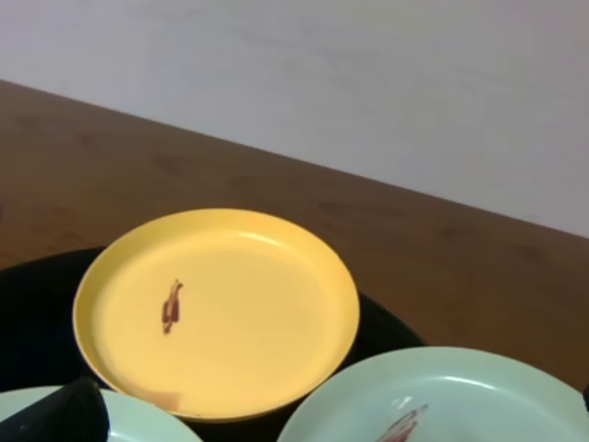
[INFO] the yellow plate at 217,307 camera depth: 350 mm
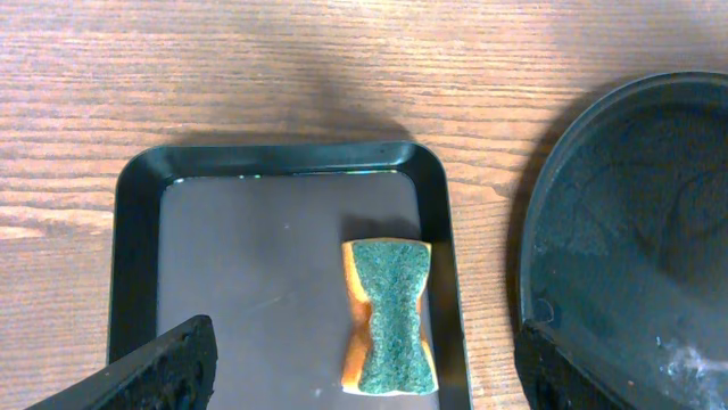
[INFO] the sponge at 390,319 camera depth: 214 mm
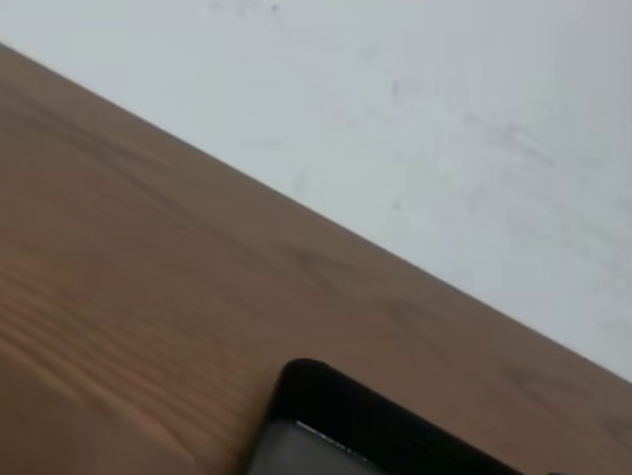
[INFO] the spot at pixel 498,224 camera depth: 594 mm
